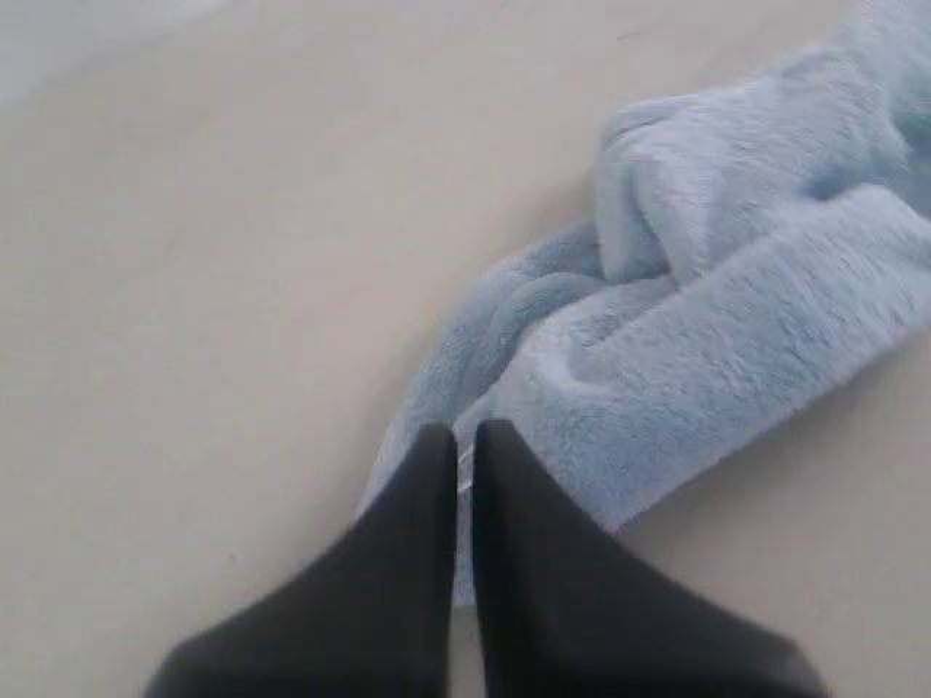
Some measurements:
> From the tips of the fingers, how far is it to the towel located at (x=698, y=306)?
Looks like 15.6 cm.
